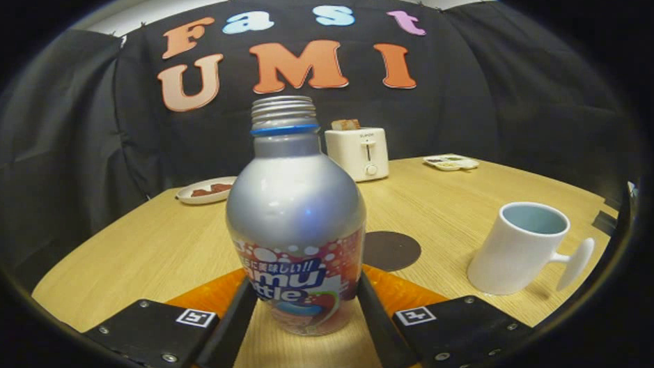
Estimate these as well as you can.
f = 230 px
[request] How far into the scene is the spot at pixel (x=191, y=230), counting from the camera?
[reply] 30.5 centimetres.
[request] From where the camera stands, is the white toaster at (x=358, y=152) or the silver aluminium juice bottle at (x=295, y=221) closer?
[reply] The silver aluminium juice bottle.
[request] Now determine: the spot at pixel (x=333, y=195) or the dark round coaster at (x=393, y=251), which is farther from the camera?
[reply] The dark round coaster at (x=393, y=251).
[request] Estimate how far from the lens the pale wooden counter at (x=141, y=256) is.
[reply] 20.6 centimetres.
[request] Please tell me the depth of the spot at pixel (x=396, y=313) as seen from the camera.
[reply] 6.5 centimetres.
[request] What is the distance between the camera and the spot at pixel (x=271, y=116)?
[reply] 8.3 centimetres.
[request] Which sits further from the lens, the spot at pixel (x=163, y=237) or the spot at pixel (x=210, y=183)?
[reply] The spot at pixel (x=210, y=183).
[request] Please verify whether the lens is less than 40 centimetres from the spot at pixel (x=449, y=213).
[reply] Yes.
